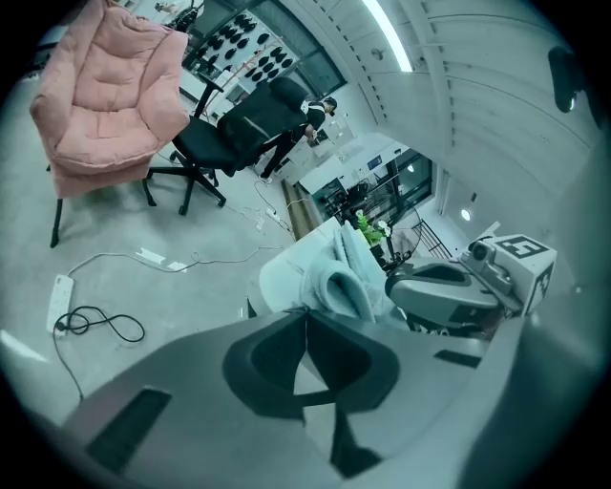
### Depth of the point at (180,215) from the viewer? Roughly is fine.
0.8m

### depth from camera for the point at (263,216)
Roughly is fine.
1.6m

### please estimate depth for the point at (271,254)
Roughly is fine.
1.4m

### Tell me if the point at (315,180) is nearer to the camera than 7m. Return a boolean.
true

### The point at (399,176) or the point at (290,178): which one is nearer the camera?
the point at (290,178)

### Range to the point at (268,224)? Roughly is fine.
1.6m

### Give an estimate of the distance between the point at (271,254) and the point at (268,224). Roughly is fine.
0.4m

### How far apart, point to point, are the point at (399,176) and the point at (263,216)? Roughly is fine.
5.2m

